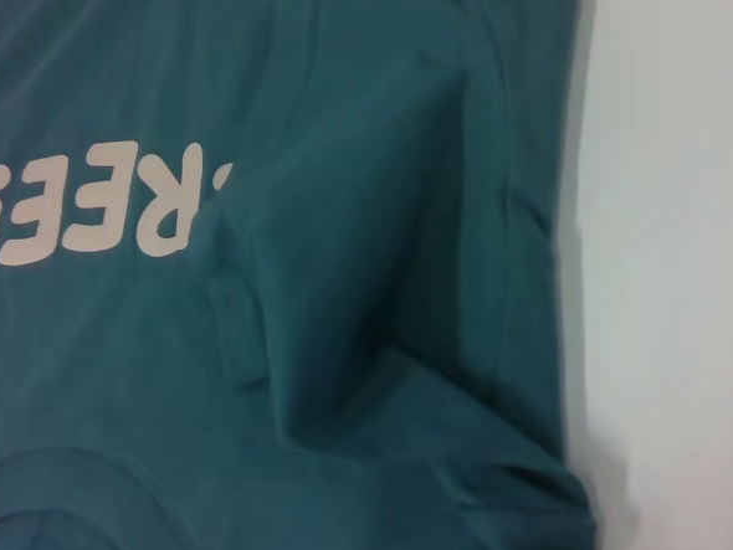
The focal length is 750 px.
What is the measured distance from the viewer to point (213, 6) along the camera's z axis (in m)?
0.348

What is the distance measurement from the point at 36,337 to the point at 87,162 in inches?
3.30

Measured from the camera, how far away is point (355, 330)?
0.248m

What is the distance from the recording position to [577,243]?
0.794 feet

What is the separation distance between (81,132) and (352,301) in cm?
19.1

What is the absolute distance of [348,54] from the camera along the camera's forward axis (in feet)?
0.993

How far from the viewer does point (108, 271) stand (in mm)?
325

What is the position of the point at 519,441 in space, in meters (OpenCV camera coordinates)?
(0.044, 0.048, 0.219)

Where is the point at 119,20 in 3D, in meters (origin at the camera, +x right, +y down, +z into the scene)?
(-0.121, -0.126, 0.373)

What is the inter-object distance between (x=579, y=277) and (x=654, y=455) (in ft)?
0.188

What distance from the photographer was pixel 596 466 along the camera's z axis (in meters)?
0.221

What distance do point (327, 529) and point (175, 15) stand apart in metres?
0.246

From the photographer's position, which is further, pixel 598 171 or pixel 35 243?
pixel 35 243

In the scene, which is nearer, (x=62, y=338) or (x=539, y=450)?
(x=539, y=450)

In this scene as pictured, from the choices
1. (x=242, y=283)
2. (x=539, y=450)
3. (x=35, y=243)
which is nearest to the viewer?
(x=539, y=450)

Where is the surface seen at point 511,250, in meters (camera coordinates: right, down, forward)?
(0.047, -0.008, 0.244)

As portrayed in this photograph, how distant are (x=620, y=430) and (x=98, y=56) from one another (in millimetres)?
297

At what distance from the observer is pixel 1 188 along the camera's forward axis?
37.3 centimetres

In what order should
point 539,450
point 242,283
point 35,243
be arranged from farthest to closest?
point 35,243 → point 242,283 → point 539,450

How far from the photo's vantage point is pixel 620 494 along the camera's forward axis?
0.216 metres

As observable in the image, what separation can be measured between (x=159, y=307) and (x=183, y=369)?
1.21 inches

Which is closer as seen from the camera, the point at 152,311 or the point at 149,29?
the point at 152,311

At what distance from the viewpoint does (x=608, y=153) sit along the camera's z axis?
0.247 m
